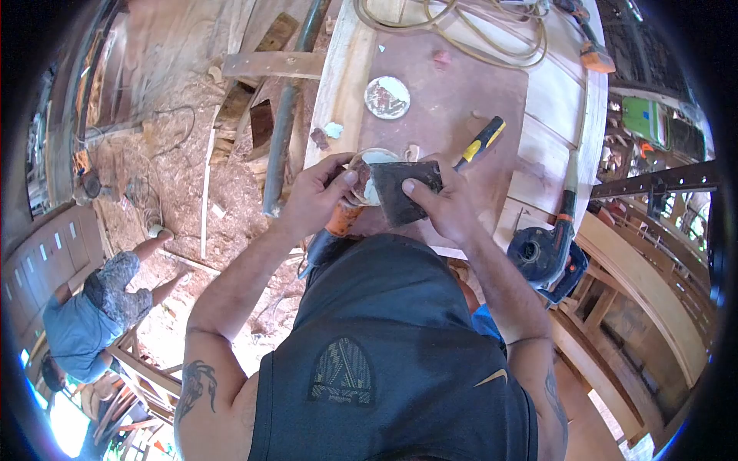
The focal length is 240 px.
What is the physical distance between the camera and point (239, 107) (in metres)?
0.589

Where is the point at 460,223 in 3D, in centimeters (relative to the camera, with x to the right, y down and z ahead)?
(12.6, -2.6, 29.2)

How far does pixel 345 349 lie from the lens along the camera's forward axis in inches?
7.72

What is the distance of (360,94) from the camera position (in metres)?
0.383

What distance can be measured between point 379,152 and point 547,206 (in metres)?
0.511

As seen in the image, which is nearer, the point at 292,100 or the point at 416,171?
the point at 416,171

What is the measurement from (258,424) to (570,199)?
65.4 cm

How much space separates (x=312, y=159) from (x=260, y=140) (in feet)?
1.750

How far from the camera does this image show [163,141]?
1.076 metres

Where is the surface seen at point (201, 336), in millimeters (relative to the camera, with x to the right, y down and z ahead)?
(-231, 132, 257)

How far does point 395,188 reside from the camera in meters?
0.334

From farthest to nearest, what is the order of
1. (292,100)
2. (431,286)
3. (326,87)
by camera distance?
(292,100) > (326,87) > (431,286)

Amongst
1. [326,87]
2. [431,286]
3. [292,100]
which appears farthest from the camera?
[292,100]

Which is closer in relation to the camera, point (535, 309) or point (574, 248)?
point (535, 309)

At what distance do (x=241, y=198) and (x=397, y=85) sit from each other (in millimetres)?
1241

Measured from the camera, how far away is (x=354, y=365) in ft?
0.608

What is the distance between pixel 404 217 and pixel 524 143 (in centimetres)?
37.0

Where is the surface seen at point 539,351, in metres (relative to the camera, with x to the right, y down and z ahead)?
(0.271, 0.167, 0.263)

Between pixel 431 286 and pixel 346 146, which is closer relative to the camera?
pixel 431 286

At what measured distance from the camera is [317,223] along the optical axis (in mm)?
318

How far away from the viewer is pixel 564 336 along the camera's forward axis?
1.269 meters

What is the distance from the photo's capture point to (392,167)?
315mm

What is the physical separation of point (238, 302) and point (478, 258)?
35.5 cm
